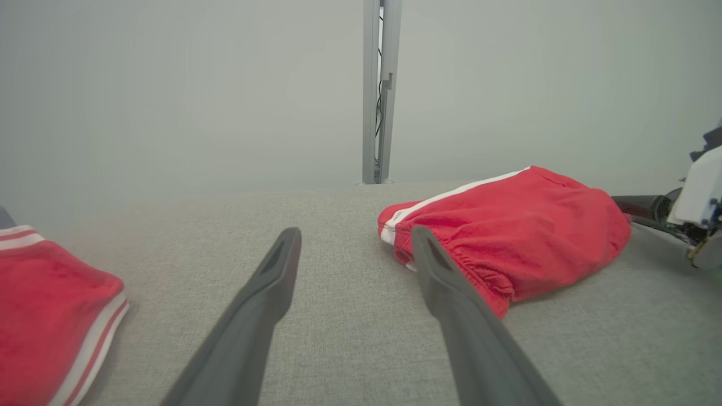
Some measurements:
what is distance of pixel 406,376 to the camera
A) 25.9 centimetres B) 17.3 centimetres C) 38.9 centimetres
B
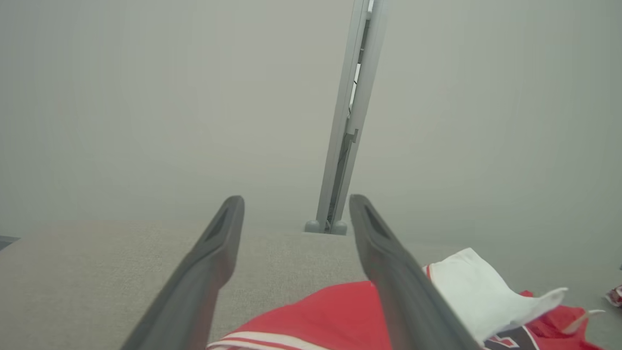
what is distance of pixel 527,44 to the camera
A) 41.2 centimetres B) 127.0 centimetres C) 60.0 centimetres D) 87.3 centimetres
C
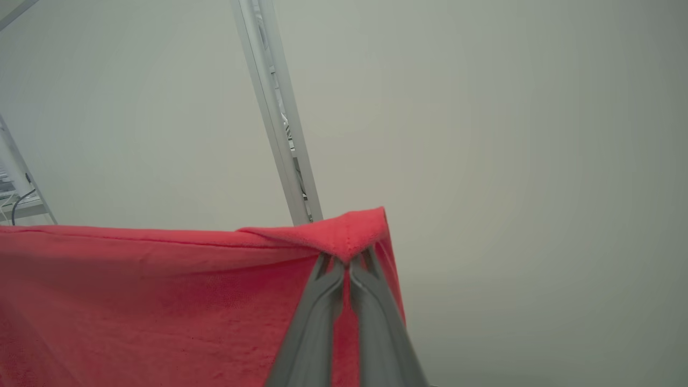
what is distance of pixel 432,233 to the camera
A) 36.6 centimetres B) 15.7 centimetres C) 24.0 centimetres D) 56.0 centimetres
D
